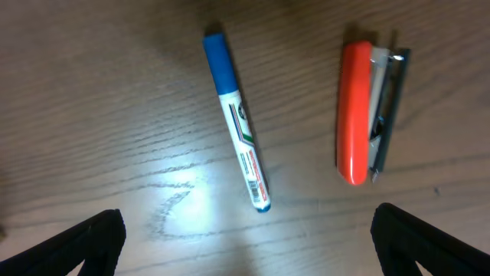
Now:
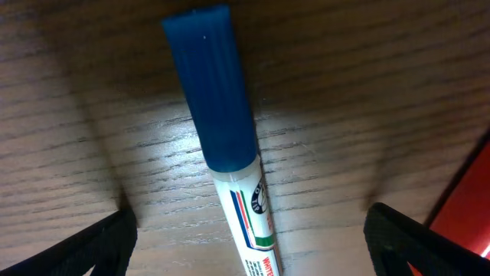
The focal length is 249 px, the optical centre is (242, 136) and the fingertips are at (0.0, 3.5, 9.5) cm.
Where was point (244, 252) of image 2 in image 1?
[239, 146]
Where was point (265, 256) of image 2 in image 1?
[249, 148]
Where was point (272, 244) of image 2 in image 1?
[253, 141]
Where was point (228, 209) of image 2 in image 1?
[229, 117]
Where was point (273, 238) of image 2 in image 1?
[253, 139]
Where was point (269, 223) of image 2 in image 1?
[249, 128]
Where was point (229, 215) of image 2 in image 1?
[229, 121]
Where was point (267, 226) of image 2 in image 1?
[249, 129]
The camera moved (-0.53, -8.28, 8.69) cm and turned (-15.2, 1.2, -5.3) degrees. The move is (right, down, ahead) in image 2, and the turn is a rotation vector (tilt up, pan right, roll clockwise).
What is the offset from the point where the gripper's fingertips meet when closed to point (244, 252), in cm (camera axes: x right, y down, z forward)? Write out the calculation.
Same point in image 1: (239, 146)
Lens distortion: small
Corrected for the turn = (239, 146) rotated by (15.2, -1.2, 5.3) degrees = (236, 78)
Parallax in y = 78 − 252 = -174 px
Pixels from centre = 78 − 136 = -58 px
Depth = (focal length × move down − pixels from centre × move ahead) ÷ parallax = (249 × (-8.28) − (-58) × 8.69) ÷ (-174) = (-2061.72 − (-504.02)) ÷ (-174) = -1557.7 ÷ (-174) = 9.0 cm
Right of the camera = (x − centre x) × depth ÷ focal length = (244 − 242) × 9.0 ÷ 249 = 0.1 cm
Down from the camera = (y − centre y) × depth ÷ focal length = (252 − 136) × 9.0 ÷ 249 = 4.2 cm
From the fingertips = (right, down, depth) − fingertips = (0.1, 4.2, 9.0) − (0.0, 3.5, 9.5) = (0.1, 0.7, -0.5) cm
Between the fingers? yes
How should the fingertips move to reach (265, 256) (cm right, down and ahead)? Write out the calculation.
Same point in image 1: (249, 148)
Lens distortion: small
Corrected for the turn = (249, 148) rotated by (15.2, -1.2, 5.3) degrees = (246, 82)
Parallax in y = 82 − 256 = -174 px
Pixels from centre = 82 − 136 = -54 px
Depth = (focal length × move down − pixels from centre × move ahead) ÷ parallax = (249 × (-8.28) − (-54) × 8.69) ÷ (-174) = (-2061.72 − (-469.26)) ÷ (-174) = -1592.46 ÷ (-174) = 9.2 cm
Right of the camera = (x − centre x) × depth ÷ focal length = (265 − 242) × 9.2 ÷ 249 = 0.8 cm
Down from the camera = (y − centre y) × depth ÷ focal length = (256 − 136) × 9.2 ÷ 249 = 4.4 cm
From the fingertips = (right, down, depth) − fingertips = (0.8, 4.4, 9.2) − (0.0, 3.5, 9.5) = (0.8, 0.9, -0.3) cm
Between the fingers? yes
